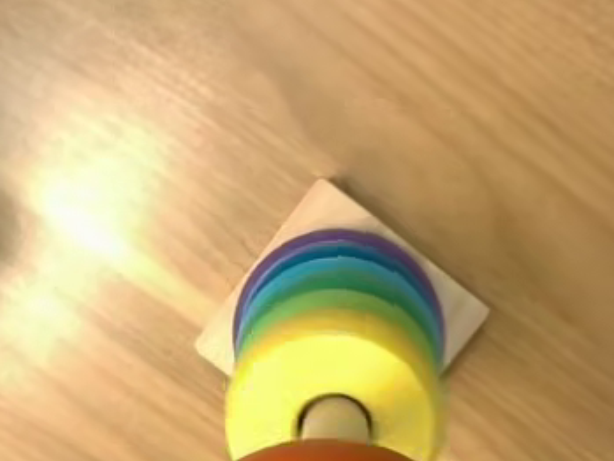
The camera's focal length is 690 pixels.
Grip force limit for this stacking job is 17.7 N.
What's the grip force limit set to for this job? The grip force limit is 17.7 N.
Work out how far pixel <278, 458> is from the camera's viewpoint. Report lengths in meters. around 0.083 m
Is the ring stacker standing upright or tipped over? The ring stacker is standing upright on its base.
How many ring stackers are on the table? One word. One
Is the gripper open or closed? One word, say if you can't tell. Unclear
